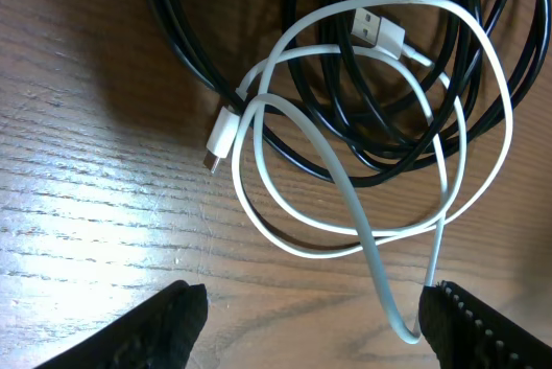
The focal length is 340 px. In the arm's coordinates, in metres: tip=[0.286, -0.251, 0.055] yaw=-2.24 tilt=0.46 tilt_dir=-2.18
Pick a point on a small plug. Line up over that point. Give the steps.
Small plug: at (225, 128)
Where the gripper would land: (250, 206)
Gap right in the image ~ -0.009 m
Gap up in the image ~ 0.037 m
Image right, in the arm's axes = (cos(yaw), sin(yaw)) = (cos(-2.24), sin(-2.24)) = (-0.620, -0.784)
Image up, in the arm's axes = (-sin(yaw), cos(yaw)) = (0.784, -0.620)
Move = gap right * image right + gap up * image up = -0.009 * (-0.620, -0.784) + 0.037 * (0.784, -0.620) = (0.035, -0.016) m
Target = tip + move = (0.286, -0.251) + (0.035, -0.016) = (0.321, -0.267) m
Distance to move = sqrt(0.035**2 + (-0.016)**2) = 0.038 m
Lined up before the move (within 0.02 m)? 0.038 >= 0.02, so no
